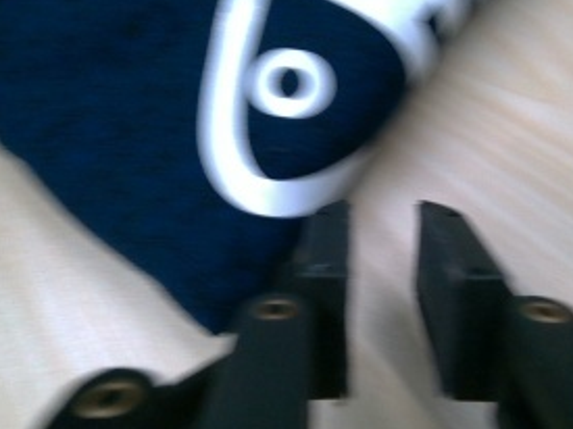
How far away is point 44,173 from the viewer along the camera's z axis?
0.474 ft

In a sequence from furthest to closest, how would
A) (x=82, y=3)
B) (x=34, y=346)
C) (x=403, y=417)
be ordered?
(x=82, y=3)
(x=34, y=346)
(x=403, y=417)

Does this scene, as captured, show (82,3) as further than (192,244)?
Yes

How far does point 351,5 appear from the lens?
13.1 cm

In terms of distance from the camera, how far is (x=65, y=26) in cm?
16.4

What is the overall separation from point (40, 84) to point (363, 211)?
0.379 ft

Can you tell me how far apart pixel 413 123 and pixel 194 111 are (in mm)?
72

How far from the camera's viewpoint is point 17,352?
0.144 meters

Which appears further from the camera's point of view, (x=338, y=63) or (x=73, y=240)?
(x=73, y=240)

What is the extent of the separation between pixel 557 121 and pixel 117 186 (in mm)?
140

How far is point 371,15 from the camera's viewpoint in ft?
0.425

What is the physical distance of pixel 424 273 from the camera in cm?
8.9

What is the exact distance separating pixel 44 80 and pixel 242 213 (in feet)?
0.294

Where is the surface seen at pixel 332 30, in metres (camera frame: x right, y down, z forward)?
(0.014, -0.054, 0.131)

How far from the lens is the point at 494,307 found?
68 mm

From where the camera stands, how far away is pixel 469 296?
68 mm

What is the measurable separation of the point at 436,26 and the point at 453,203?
5.5cm

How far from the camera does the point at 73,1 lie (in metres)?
0.168

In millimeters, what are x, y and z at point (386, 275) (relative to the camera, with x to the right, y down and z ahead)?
(30, 18, 132)

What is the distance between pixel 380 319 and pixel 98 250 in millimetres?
93

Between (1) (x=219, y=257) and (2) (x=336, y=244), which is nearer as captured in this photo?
(2) (x=336, y=244)

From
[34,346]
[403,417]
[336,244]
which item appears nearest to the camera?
[336,244]

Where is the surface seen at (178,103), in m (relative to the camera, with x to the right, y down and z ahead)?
(-0.033, -0.034, 0.142)
